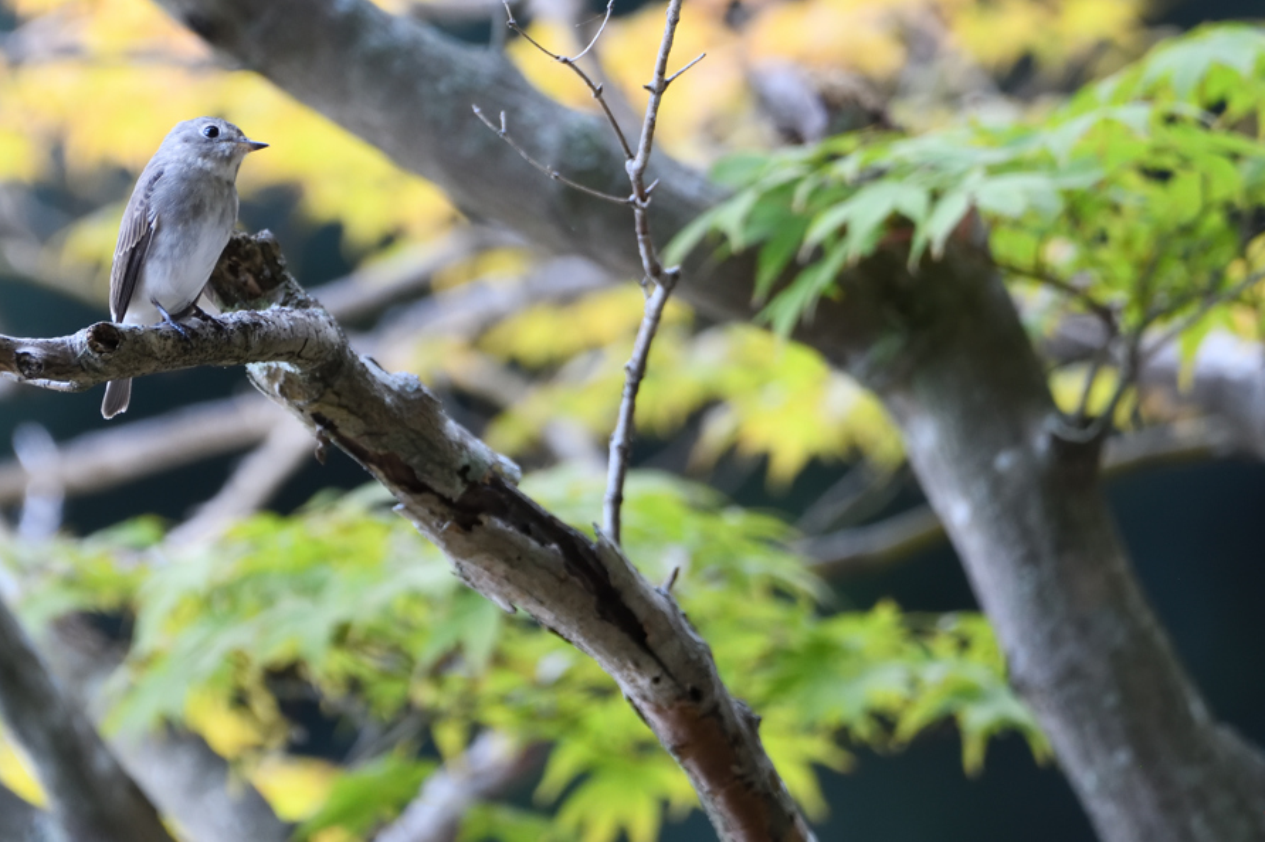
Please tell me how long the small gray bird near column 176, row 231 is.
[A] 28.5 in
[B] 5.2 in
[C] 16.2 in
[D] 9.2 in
[B]

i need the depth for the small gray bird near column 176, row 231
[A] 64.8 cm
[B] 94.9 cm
[A]

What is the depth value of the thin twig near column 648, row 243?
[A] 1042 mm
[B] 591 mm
[B]

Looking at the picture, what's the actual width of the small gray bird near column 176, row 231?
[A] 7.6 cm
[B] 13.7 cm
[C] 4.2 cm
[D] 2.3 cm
[C]

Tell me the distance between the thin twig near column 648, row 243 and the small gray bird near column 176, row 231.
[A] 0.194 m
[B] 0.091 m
[A]

